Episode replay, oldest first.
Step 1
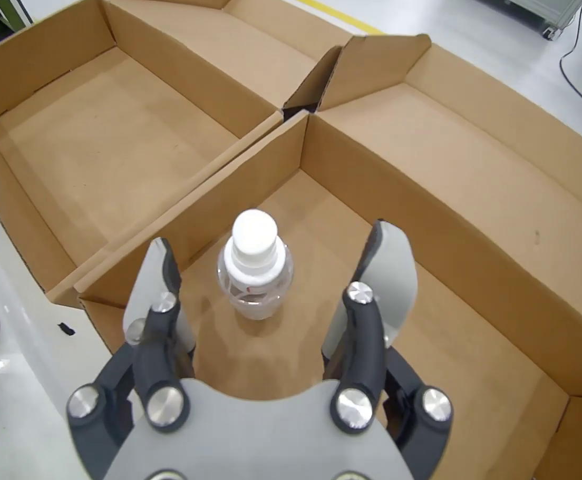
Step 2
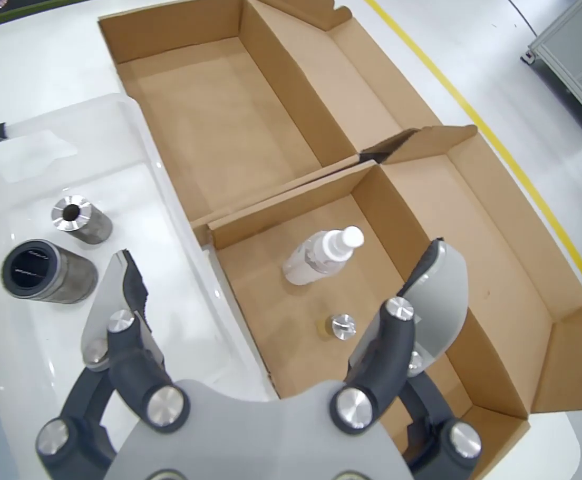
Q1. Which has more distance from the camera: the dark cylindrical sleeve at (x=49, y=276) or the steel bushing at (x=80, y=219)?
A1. the steel bushing

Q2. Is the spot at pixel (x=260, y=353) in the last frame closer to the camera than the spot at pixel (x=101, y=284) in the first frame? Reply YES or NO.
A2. NO

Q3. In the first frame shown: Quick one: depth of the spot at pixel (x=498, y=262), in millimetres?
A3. ~176 mm

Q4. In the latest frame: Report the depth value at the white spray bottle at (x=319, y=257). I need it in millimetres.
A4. ~208 mm

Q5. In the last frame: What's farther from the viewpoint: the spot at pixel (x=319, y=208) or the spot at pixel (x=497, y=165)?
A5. the spot at pixel (x=497, y=165)

